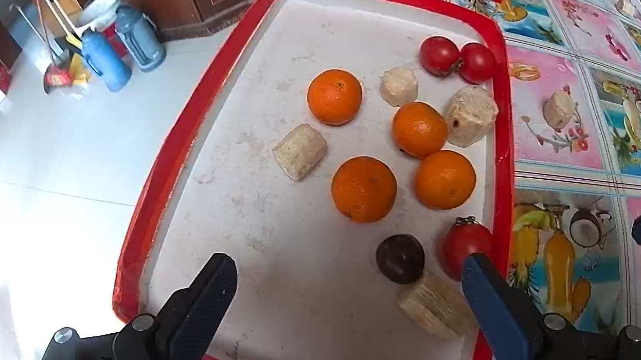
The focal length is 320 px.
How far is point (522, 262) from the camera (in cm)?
18.0
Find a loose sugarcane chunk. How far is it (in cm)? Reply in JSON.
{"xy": [558, 109], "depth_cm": 20.9}
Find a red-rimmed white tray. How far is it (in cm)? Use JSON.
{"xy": [503, 120], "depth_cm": 20.0}
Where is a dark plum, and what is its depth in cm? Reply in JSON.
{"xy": [399, 258], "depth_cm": 15.4}
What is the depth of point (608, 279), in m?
0.167
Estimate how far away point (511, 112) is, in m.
0.195
